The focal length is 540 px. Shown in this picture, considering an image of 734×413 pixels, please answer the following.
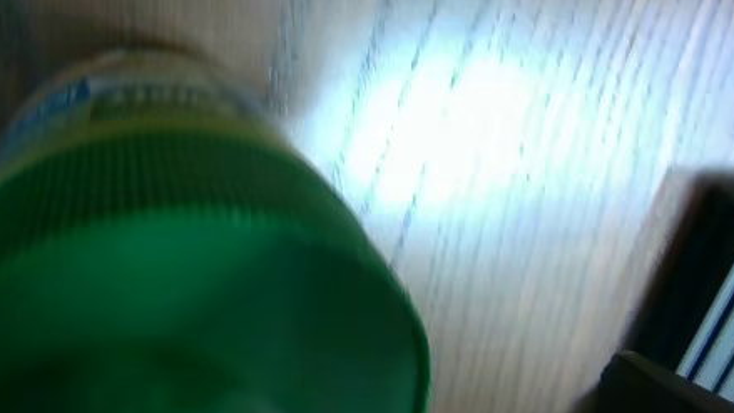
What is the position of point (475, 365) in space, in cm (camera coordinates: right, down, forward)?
(4.0, 5.9, 20.9)

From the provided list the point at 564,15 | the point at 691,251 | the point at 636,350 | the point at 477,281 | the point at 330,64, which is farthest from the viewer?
the point at 636,350

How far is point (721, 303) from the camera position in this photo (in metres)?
0.215

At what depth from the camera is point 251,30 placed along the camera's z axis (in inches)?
4.93

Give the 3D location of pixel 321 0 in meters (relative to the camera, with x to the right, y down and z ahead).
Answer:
(-0.011, -0.049, 0.129)

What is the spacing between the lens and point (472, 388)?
8.45 inches

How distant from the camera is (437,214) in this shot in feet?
0.561

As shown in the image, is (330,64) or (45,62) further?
(330,64)

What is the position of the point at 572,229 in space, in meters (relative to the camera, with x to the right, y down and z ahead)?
(0.070, 0.008, 0.197)

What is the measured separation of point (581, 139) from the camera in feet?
0.591

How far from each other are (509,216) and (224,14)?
11.0 cm

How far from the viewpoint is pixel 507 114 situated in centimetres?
16.5

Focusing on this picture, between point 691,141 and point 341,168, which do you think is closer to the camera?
point 341,168

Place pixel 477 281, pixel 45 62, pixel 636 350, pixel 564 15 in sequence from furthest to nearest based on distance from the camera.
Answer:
pixel 636 350 → pixel 477 281 → pixel 564 15 → pixel 45 62

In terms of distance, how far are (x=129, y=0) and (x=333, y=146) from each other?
0.062m

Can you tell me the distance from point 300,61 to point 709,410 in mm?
104

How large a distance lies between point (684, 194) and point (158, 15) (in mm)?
190

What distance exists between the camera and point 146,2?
0.113 meters

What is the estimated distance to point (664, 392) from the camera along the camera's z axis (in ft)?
0.277

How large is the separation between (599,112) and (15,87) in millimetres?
163

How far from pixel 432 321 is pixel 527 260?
3.9 cm

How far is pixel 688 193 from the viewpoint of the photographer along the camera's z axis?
0.693ft
